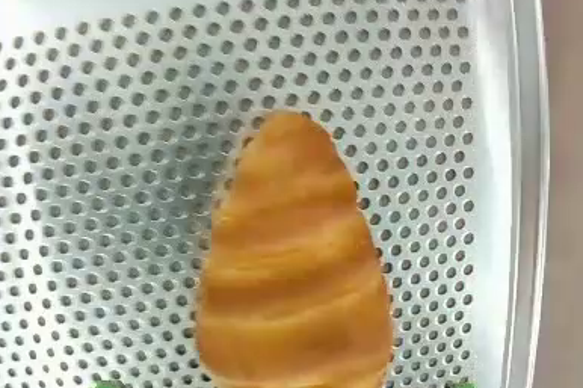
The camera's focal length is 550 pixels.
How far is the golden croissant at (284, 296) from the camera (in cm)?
18.3
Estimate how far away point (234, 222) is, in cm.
17.5
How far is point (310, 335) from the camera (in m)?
0.167
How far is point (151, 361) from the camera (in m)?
0.212
